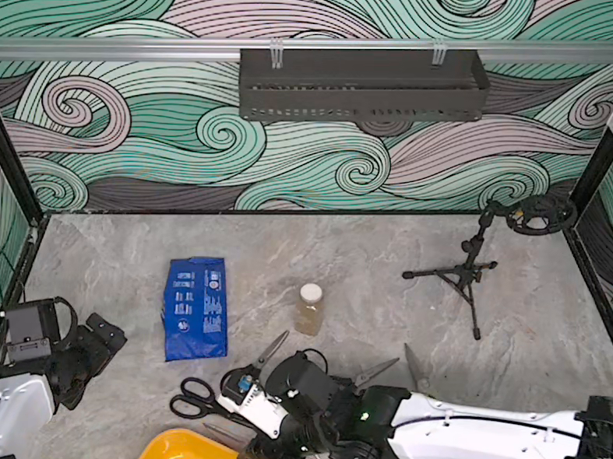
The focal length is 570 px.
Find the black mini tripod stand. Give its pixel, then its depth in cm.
(544, 215), 84.3 cm
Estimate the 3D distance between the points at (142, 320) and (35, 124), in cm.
43.9
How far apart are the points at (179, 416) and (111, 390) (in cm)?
13.2
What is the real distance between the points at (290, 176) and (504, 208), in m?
0.46
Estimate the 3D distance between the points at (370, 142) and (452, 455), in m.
0.75
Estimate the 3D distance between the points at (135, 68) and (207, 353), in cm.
52.7
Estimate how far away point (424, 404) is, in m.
0.58
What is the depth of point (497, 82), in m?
1.04
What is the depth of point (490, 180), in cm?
122.4
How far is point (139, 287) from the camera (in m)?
1.11
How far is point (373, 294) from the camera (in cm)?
110.0
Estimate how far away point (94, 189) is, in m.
1.24
